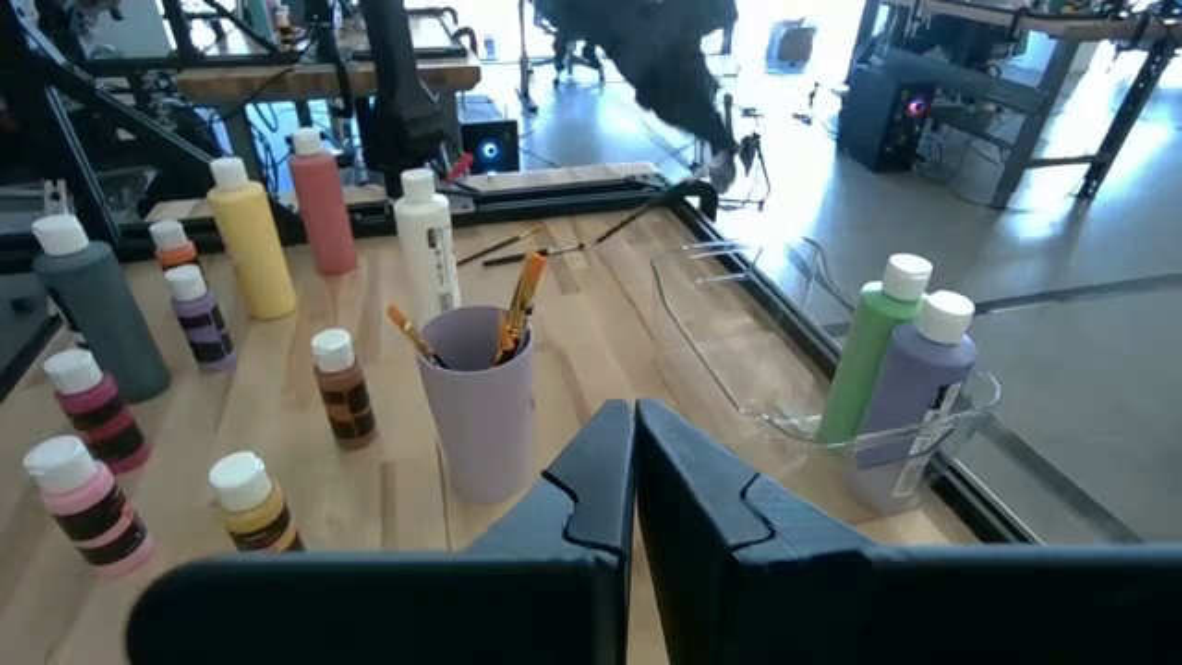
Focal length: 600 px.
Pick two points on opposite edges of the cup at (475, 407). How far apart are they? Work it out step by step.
True size ≈ 14.3 cm
Endpoints: (475, 307), (475, 503)
Size in the image = 503 - 307 = 196 px
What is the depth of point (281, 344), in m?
0.590
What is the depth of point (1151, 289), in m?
2.288
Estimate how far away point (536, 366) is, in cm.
57.0
